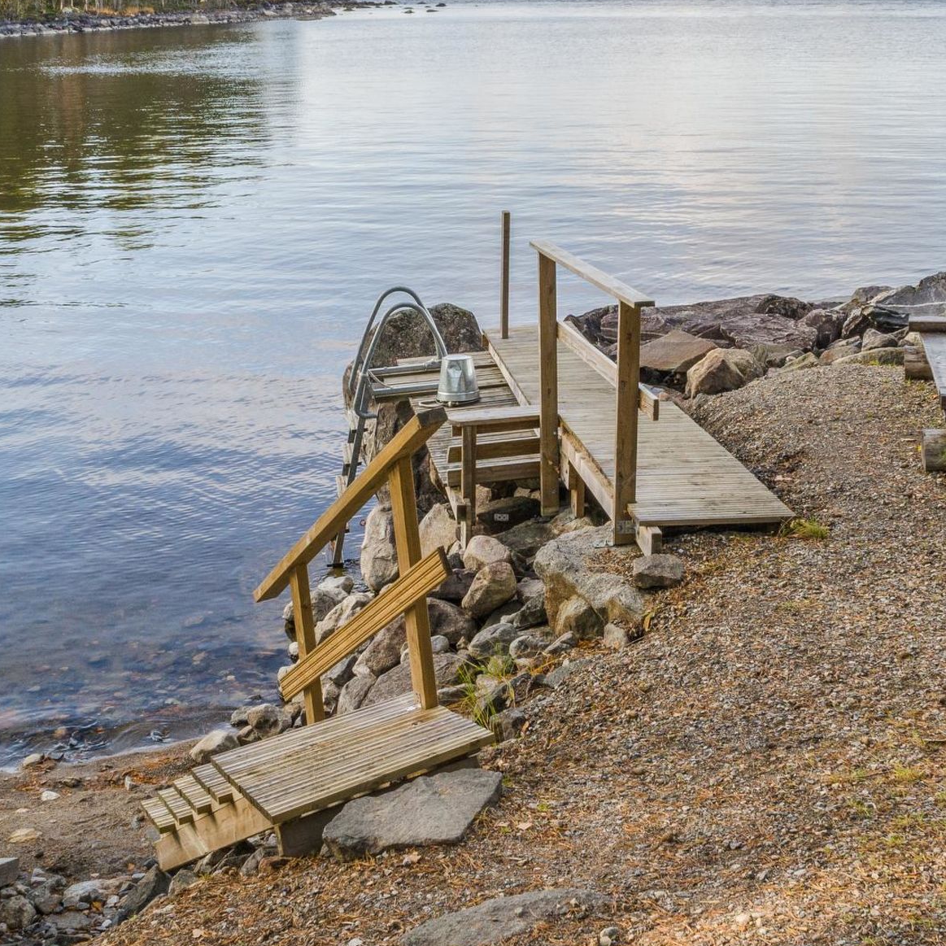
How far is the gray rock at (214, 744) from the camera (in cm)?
1028.9
